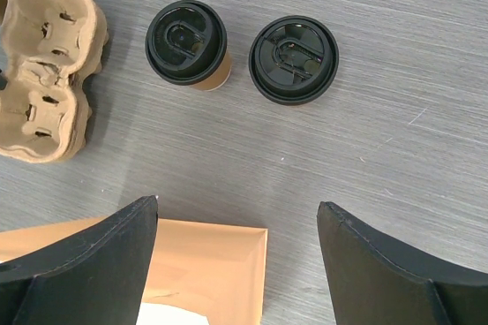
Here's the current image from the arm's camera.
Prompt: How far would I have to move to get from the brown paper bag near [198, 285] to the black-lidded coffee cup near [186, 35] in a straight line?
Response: 0.260m

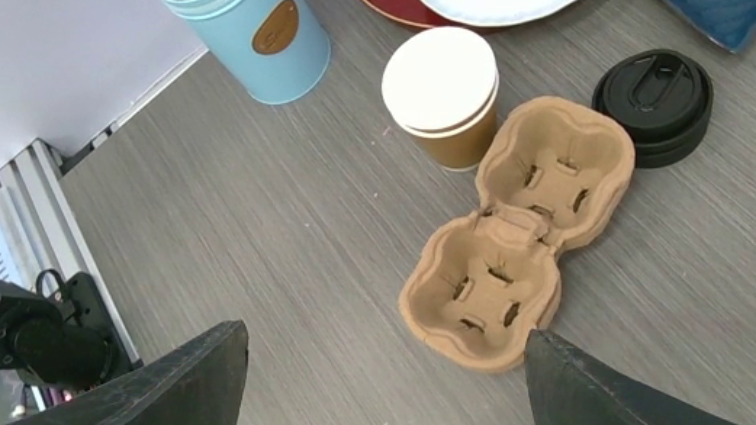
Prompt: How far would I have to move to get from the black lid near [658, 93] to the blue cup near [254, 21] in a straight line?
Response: 0.342m

